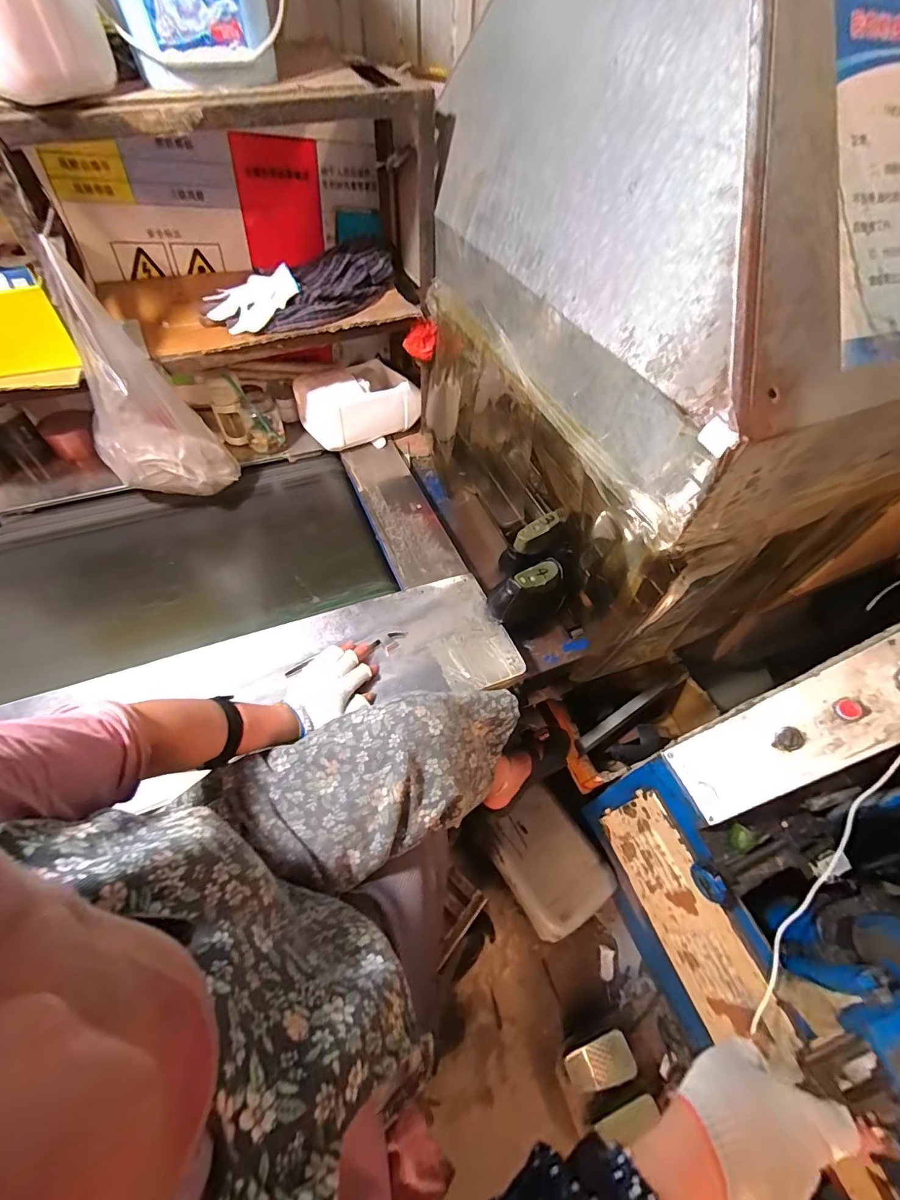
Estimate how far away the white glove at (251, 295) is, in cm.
82.2
